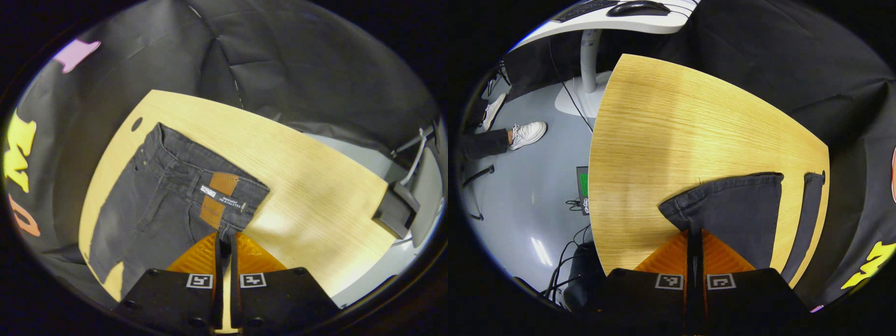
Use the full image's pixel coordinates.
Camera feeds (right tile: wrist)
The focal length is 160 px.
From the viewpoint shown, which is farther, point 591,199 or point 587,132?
point 587,132

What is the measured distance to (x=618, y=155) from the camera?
0.399ft

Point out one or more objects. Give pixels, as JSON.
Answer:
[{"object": "grey floor", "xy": [532, 201]}, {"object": "white desk", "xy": [630, 20]}]

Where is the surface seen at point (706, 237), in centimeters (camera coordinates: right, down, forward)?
(2.8, 6.7, 11.7)

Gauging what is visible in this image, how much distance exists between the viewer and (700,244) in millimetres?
110

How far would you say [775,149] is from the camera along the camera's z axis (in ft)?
0.654

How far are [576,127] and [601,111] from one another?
0.794 meters

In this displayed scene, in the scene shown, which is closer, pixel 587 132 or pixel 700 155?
pixel 700 155

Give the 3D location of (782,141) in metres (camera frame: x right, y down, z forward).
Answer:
(0.183, -0.053, 0.211)

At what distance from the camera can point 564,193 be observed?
685 mm

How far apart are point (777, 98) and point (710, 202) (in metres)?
0.738

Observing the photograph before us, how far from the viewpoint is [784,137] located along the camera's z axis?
21.3cm

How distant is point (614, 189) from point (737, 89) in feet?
0.668

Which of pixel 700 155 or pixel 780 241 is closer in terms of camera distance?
pixel 700 155

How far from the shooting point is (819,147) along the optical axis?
12.35 inches

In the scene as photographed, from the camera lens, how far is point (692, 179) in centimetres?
14.3

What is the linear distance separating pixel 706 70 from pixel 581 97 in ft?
2.334

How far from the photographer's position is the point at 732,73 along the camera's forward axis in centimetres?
56.1
